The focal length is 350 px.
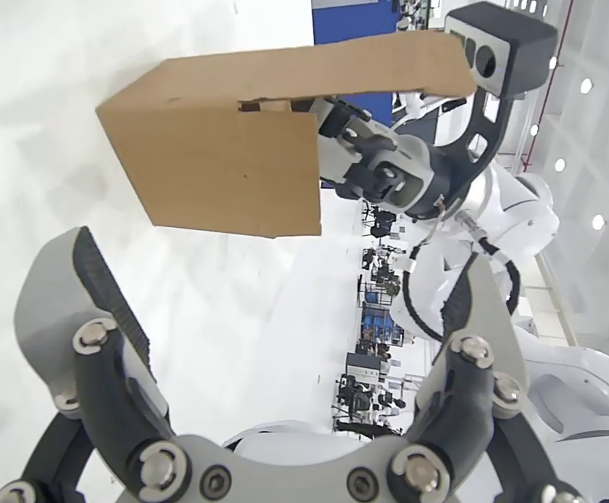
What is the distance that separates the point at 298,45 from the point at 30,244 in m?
0.466

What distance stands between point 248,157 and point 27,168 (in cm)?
9.9

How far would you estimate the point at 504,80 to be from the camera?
0.626 ft

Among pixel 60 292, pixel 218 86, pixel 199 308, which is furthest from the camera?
pixel 199 308

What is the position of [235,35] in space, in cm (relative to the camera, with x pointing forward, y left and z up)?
(31.0, 6.4, 20.1)

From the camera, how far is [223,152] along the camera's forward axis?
0.176 metres

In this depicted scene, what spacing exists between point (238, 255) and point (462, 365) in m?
0.308

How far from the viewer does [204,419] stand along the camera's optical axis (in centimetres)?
32.6

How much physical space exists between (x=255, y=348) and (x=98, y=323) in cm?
39.0

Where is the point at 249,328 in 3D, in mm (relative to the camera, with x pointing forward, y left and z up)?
(417, 67, -92)

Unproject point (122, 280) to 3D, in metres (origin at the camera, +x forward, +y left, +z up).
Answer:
(0.204, 0.110, -0.018)

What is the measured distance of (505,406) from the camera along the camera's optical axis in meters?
0.076

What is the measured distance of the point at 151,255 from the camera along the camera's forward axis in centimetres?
23.0

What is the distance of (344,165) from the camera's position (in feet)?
0.711

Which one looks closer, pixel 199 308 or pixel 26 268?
pixel 26 268

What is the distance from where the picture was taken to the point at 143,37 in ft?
0.654

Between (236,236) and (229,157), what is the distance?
18.8 cm

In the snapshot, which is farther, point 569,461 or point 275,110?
point 569,461

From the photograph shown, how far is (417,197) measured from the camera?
24.7cm

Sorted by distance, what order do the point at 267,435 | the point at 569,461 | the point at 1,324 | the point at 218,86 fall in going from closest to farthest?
the point at 1,324, the point at 218,86, the point at 569,461, the point at 267,435

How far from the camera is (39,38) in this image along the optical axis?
13.8 centimetres

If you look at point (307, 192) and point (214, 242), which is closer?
point (307, 192)

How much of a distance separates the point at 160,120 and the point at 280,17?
33.2 cm
